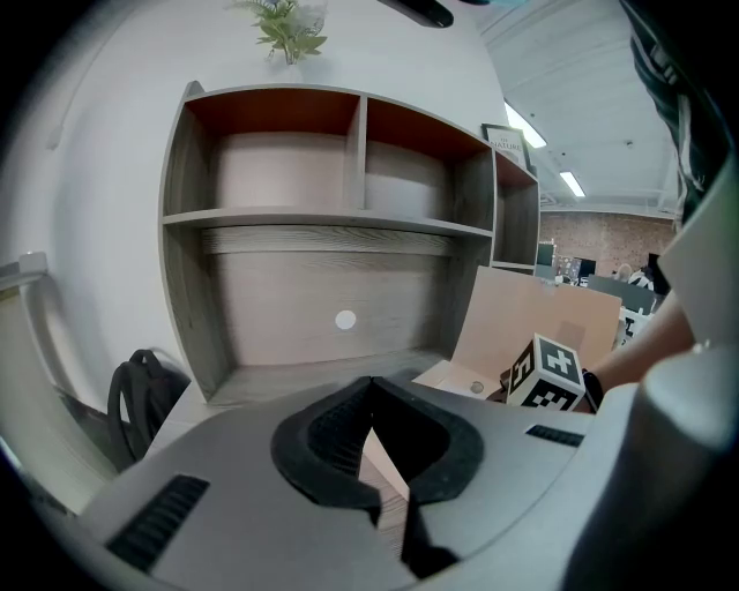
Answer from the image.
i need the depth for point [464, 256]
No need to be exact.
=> Roughly 45 centimeters.
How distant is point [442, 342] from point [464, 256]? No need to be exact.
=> Roughly 28 centimeters.
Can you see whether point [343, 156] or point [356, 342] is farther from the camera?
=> Point [356, 342].
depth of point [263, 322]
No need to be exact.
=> Roughly 38 centimeters.
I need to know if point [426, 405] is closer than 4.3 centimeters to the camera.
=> Nope.
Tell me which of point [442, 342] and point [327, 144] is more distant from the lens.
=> Point [442, 342].
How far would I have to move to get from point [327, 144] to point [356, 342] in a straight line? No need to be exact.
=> Roughly 50 centimeters.
